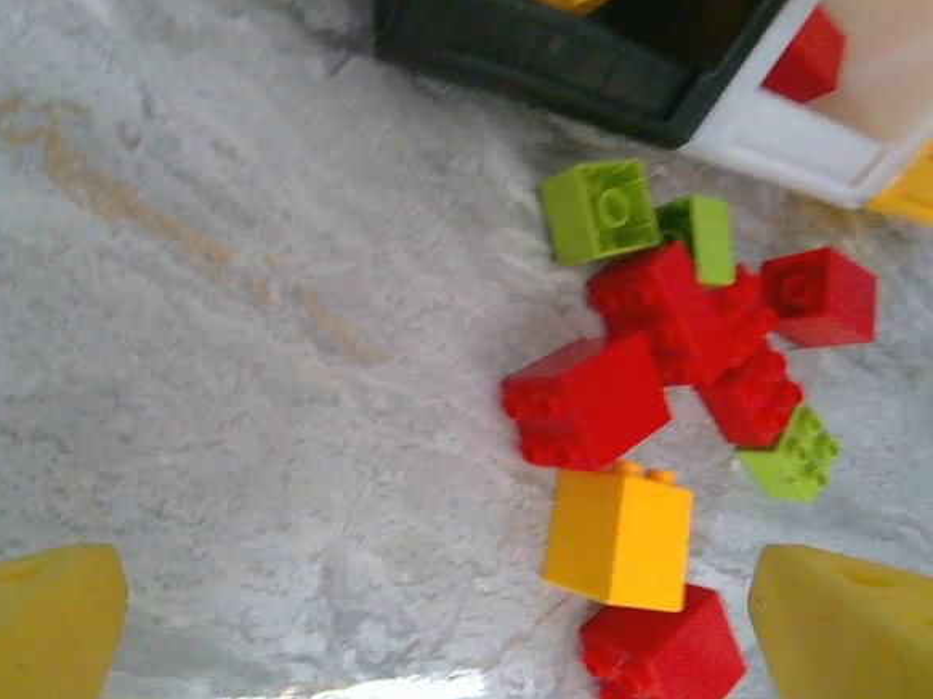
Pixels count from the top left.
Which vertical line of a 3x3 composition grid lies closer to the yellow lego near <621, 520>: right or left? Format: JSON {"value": "right"}
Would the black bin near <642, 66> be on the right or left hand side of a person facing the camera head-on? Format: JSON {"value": "left"}
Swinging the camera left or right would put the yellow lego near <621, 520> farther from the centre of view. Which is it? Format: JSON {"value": "left"}
